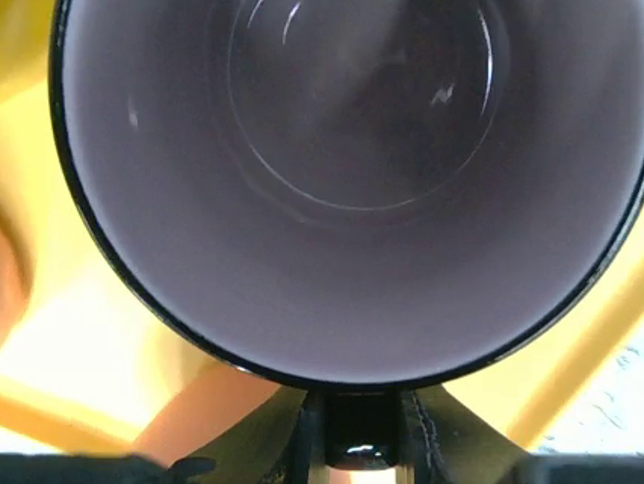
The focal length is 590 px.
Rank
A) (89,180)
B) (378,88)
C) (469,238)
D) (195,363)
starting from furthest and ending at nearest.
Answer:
(195,363), (378,88), (469,238), (89,180)

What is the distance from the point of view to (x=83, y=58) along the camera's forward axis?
0.320ft

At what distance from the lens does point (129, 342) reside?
8.49 inches

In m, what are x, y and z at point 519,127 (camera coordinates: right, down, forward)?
(0.042, -0.024, 0.125)

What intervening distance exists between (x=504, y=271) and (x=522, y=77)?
4.2 cm

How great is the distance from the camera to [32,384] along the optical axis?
0.752 ft

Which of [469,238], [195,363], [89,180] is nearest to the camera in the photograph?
[89,180]

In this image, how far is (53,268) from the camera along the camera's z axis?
0.206 meters

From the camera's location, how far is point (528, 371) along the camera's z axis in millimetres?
202

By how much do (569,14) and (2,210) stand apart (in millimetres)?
177

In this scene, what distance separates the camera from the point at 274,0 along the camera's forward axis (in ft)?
0.446

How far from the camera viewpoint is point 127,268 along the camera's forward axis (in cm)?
9.9

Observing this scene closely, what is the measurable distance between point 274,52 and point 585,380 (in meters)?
0.145

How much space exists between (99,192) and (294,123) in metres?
0.059

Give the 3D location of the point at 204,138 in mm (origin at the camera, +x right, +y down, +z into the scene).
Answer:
(-25, -22, 131)

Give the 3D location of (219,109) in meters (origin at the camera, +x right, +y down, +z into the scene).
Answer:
(-0.022, -0.029, 0.136)

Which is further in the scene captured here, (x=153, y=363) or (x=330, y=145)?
(x=153, y=363)

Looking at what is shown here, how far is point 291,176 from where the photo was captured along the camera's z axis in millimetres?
147

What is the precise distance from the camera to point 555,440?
0.218 m

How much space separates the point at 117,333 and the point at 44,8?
12.2cm

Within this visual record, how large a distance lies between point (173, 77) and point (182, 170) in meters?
0.018

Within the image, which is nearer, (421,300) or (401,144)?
(421,300)

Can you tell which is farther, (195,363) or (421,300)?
(195,363)
